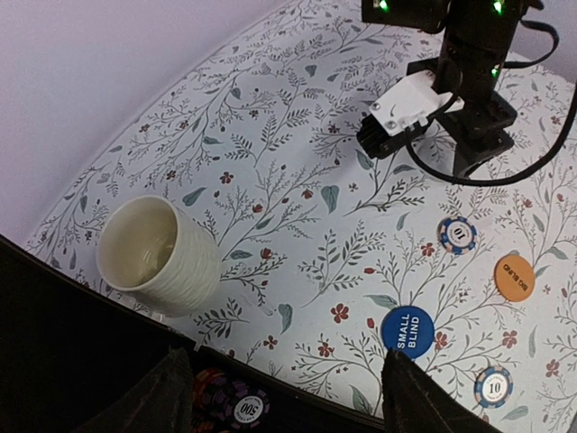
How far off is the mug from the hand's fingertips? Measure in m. ~0.241 m
